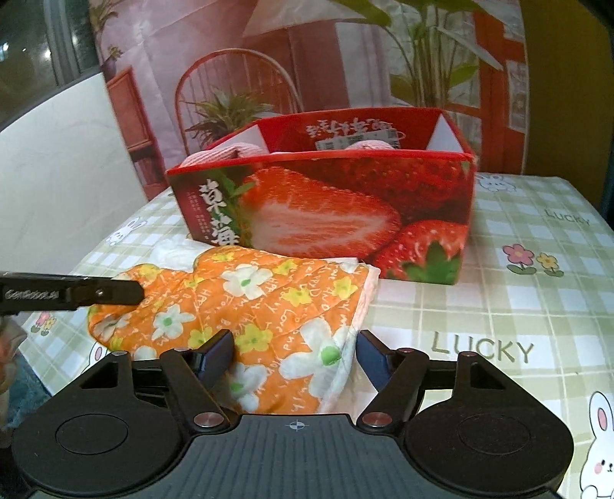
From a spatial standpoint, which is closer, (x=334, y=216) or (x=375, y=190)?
(x=375, y=190)

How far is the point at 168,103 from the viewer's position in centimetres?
73.3

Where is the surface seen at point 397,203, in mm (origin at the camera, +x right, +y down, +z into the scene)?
(86, -54, 221)

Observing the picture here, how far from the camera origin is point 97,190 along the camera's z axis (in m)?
1.001

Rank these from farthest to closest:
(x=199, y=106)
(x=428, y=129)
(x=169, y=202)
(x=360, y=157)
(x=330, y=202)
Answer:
(x=199, y=106), (x=169, y=202), (x=428, y=129), (x=330, y=202), (x=360, y=157)

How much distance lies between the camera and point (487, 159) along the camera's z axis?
1.563 feet

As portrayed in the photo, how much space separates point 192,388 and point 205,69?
0.817 m

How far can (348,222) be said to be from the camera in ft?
0.831

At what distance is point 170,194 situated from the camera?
632 millimetres

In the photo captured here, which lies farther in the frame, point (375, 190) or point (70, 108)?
point (70, 108)

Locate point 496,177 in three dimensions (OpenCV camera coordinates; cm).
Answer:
(38.9, -17.5, 42.4)

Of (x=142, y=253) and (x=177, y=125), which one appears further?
(x=177, y=125)

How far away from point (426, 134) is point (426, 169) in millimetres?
230

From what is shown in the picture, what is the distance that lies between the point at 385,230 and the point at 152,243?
1.273 ft

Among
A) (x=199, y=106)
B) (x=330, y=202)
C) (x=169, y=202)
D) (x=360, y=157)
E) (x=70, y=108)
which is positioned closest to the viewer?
(x=360, y=157)

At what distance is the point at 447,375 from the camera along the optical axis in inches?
3.14

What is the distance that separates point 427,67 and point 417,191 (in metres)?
0.437

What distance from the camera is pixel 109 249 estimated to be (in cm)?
48.5

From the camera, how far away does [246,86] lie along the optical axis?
61.4 centimetres

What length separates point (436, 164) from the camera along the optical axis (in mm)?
186

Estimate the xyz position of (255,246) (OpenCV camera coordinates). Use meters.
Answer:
(-0.041, -0.025, 0.318)

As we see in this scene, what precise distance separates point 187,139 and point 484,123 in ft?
2.703

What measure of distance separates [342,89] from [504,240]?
1.518ft
